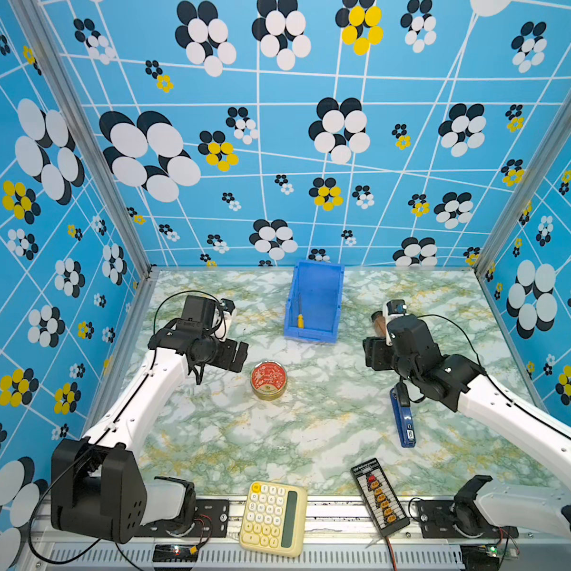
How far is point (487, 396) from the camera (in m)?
0.516
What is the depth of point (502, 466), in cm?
81.8
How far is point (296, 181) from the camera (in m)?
1.019
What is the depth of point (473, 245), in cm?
119.1
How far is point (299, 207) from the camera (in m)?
1.094
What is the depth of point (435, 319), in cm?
109.3
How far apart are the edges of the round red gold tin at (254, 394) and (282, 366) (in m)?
0.102
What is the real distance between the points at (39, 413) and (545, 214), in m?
1.344
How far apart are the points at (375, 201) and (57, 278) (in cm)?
87.6
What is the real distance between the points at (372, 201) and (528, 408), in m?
0.733
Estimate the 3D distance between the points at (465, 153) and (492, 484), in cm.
79.9
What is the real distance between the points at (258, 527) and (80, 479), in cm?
41.2
